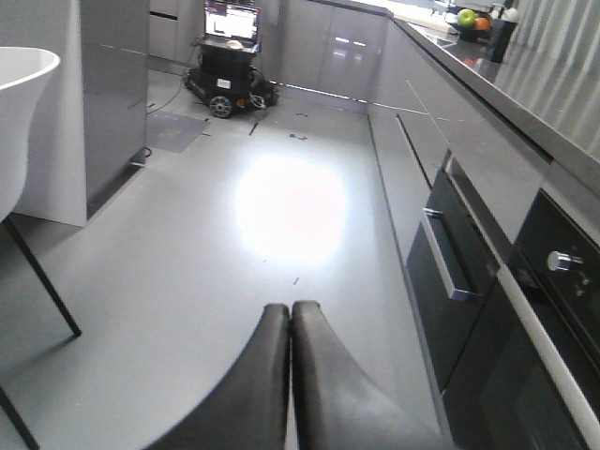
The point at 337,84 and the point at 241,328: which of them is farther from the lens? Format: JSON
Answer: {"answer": "point at 337,84"}
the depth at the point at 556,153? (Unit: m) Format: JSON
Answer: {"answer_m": 0.81}
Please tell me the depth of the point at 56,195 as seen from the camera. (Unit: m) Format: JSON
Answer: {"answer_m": 1.75}
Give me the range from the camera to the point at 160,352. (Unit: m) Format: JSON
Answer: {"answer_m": 1.32}
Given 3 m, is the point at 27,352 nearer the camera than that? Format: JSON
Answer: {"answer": true}
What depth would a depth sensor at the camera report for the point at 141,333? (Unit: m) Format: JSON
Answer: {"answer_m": 1.37}
